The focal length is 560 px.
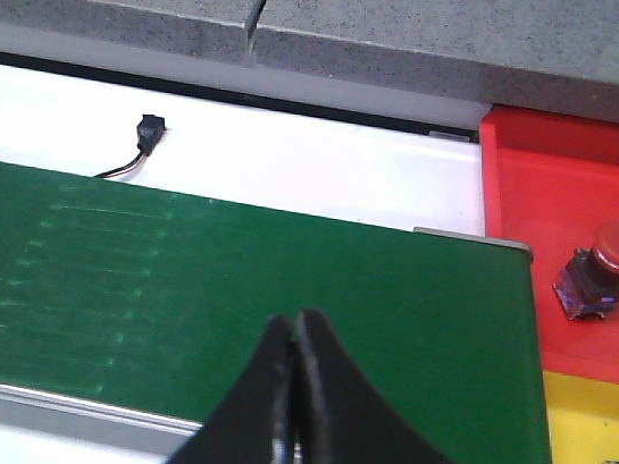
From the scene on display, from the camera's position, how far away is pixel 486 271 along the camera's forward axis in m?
0.362

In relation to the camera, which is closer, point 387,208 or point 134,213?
point 134,213

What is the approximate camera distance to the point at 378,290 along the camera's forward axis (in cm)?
34.7

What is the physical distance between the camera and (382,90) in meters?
0.505

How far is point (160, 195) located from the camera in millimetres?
375

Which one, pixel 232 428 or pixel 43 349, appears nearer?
pixel 232 428

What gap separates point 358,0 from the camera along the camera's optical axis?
19.58 inches

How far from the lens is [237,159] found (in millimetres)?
498

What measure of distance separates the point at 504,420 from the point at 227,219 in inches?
7.88

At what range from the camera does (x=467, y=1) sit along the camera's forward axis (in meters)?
0.509

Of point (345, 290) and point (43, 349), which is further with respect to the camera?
point (345, 290)

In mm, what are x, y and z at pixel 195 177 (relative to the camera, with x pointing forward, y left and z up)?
(481, 99, 47)

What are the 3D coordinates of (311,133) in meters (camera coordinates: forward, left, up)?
(0.527, -0.002, 0.094)

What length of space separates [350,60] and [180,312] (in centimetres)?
26.6

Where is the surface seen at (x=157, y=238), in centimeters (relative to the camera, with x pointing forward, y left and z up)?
(35.5, 9.7, -0.4)

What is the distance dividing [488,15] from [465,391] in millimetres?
342

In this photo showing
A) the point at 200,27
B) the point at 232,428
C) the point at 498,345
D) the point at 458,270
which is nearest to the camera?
the point at 232,428

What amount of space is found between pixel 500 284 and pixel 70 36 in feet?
1.417

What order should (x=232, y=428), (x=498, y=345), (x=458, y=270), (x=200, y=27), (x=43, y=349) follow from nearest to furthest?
(x=232, y=428)
(x=43, y=349)
(x=498, y=345)
(x=458, y=270)
(x=200, y=27)

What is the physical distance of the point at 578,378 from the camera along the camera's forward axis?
36.5 cm

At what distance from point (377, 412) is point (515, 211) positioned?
0.442m

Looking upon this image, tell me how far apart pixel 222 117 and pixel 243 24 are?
98 millimetres

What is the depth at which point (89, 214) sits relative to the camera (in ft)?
1.188
